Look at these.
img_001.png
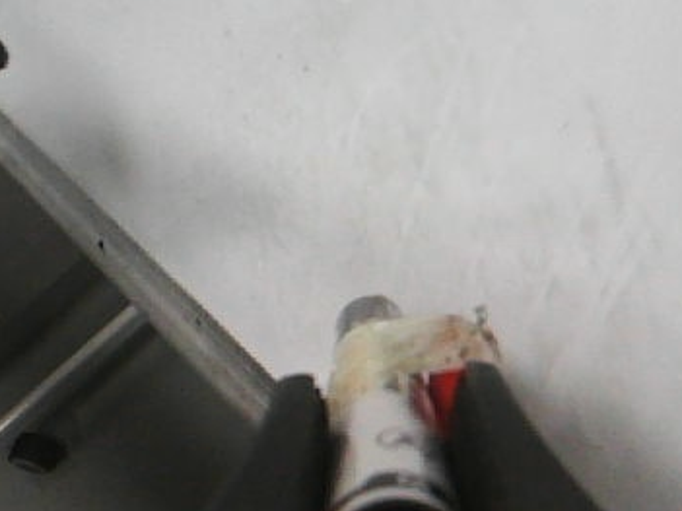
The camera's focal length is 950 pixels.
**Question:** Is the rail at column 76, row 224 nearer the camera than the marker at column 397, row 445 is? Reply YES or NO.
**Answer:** NO

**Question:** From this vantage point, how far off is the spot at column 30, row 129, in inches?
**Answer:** about 16.8 inches

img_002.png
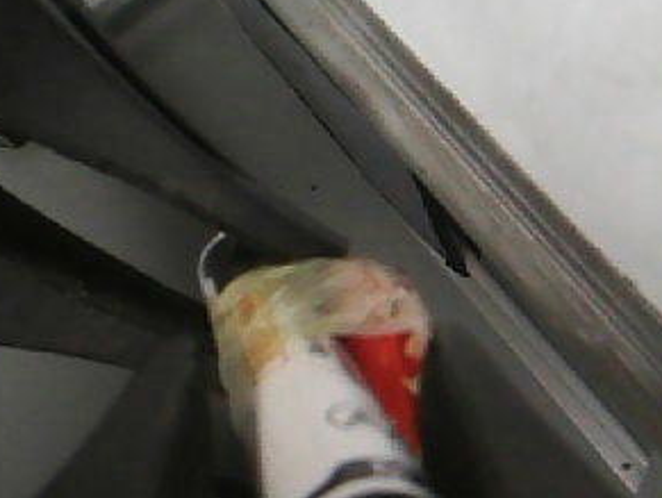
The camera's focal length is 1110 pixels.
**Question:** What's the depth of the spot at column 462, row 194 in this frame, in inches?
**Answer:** about 9.7 inches

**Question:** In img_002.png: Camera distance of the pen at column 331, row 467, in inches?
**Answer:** about 3.8 inches

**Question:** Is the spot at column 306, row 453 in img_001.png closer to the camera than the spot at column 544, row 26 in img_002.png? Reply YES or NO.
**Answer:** YES

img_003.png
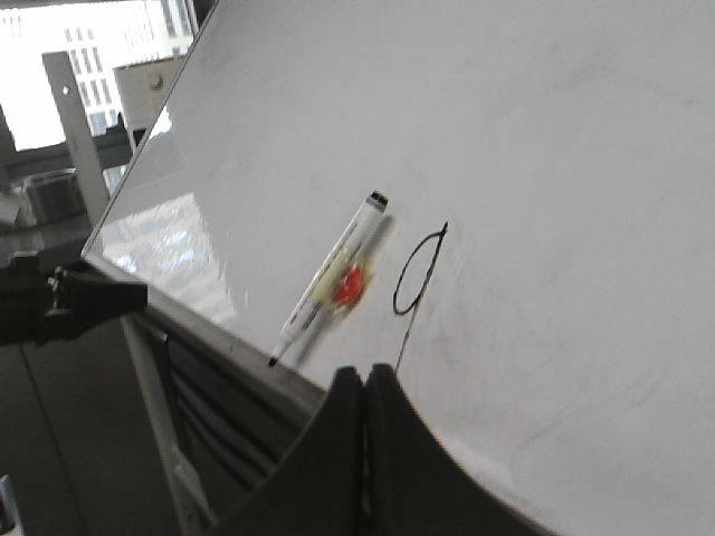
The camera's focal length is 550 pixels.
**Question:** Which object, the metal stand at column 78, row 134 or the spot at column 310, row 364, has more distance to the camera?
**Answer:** the metal stand at column 78, row 134

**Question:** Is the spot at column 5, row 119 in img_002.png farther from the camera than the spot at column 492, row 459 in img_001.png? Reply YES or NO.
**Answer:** YES

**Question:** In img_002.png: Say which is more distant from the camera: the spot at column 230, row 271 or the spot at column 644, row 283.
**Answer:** the spot at column 644, row 283

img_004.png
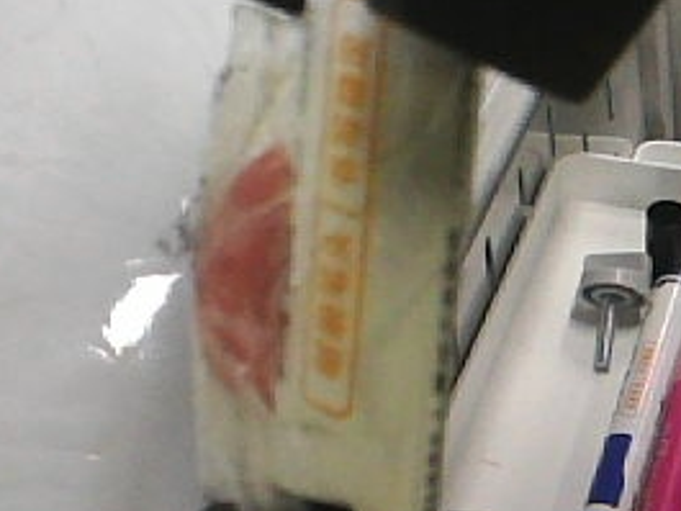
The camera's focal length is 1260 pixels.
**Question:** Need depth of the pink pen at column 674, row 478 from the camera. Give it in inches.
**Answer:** about 15.7 inches

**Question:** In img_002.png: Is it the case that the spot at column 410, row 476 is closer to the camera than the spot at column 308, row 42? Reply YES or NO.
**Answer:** YES

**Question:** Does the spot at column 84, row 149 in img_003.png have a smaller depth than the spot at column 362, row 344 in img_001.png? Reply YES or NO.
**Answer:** NO

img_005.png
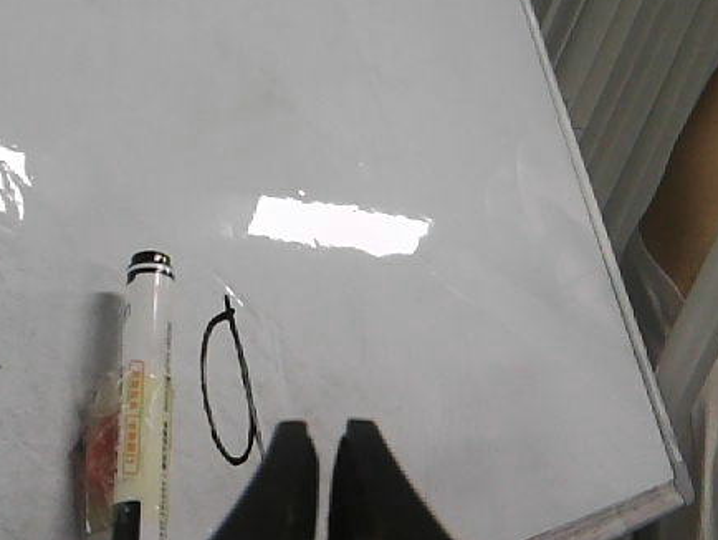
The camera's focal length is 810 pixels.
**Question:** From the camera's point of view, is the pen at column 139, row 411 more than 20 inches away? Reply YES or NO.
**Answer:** NO

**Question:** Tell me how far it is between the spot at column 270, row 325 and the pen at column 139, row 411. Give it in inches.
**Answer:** about 3.6 inches

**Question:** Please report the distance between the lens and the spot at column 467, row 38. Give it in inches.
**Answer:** about 24.4 inches

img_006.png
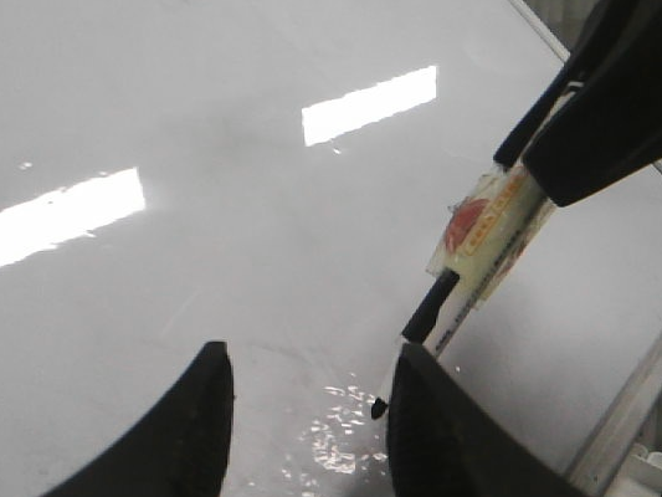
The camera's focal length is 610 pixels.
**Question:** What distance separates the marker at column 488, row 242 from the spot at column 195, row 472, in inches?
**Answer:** about 6.1 inches

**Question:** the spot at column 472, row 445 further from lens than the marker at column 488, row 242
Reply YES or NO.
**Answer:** NO

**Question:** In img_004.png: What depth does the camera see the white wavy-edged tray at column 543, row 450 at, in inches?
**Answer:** about 17.1 inches

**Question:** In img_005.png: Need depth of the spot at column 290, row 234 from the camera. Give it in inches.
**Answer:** about 13.7 inches

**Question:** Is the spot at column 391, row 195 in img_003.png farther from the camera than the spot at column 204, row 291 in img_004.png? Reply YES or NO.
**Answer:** YES

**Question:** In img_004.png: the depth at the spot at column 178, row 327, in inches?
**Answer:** about 8.3 inches

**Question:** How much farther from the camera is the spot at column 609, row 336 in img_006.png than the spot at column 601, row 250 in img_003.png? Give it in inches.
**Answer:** 4.9 inches

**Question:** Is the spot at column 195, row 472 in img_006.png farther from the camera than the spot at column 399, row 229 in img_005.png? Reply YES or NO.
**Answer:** NO

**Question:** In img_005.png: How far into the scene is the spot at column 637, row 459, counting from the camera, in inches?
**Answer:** about 23.7 inches

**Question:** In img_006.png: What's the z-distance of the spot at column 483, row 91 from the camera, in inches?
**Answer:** about 18.9 inches

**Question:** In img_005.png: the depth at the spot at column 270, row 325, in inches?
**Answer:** about 12.6 inches

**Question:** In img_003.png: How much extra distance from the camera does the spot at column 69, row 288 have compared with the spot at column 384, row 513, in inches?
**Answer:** about 13.9 inches

